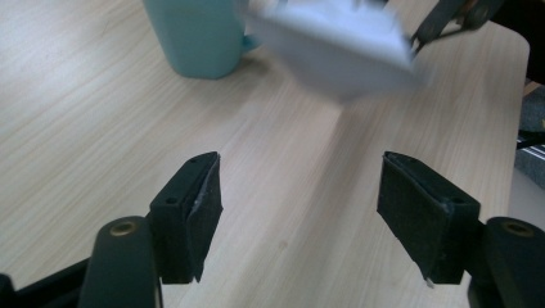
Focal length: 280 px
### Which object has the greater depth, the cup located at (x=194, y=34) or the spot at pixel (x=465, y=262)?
cup located at (x=194, y=34)

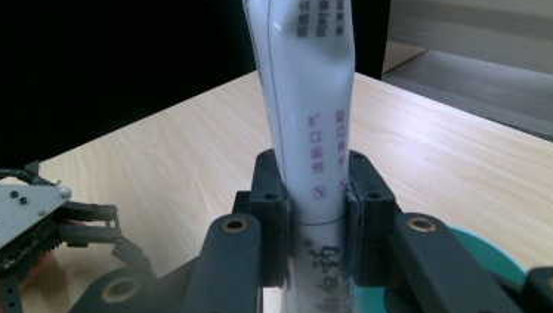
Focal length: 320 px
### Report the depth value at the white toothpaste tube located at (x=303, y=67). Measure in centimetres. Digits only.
6.7

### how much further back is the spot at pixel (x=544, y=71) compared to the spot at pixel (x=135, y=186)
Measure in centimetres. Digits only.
79.3

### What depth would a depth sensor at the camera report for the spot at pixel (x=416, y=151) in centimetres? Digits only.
37.4

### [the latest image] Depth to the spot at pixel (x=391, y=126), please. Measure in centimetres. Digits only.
42.2

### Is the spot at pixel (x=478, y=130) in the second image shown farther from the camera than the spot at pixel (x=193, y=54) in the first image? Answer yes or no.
Yes.

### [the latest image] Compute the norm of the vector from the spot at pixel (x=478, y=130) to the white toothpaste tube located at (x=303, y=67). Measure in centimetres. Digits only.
39.6

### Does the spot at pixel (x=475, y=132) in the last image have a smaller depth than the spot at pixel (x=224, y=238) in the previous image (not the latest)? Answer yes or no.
No.

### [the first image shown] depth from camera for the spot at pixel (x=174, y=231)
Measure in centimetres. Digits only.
6.9

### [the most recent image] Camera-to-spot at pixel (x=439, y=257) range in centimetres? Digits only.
6.0

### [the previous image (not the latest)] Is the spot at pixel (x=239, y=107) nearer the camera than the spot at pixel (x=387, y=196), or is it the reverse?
spot at pixel (x=387, y=196)

